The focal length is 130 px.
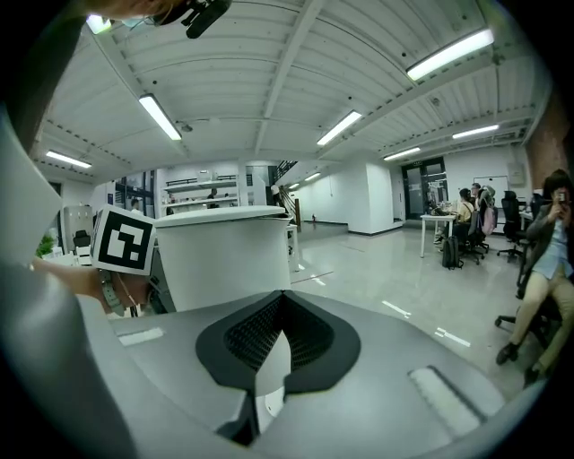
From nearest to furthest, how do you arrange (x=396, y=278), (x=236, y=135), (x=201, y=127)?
1. (x=396, y=278)
2. (x=201, y=127)
3. (x=236, y=135)

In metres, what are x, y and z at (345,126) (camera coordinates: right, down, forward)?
(1.093, -1.788, 2.004)

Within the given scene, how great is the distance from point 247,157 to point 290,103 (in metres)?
2.010

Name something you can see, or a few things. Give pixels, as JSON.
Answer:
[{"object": "marker cube", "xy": [123, 239]}]

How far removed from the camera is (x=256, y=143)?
295.4cm

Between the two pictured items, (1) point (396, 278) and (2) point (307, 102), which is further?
(2) point (307, 102)

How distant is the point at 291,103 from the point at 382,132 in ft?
8.229

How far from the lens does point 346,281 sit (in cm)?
167.4

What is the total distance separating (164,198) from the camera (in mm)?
2634

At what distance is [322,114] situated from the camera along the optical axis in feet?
7.208

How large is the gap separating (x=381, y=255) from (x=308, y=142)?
336.5cm

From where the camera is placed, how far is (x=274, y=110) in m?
2.055

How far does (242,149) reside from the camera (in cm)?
345.3

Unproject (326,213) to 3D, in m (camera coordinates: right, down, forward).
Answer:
(1.804, -0.553, 5.801)

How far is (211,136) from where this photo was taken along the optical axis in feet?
8.363

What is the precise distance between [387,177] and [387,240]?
2531 mm

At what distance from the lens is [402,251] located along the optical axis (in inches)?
90.65

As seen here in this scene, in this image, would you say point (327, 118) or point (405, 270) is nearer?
point (405, 270)
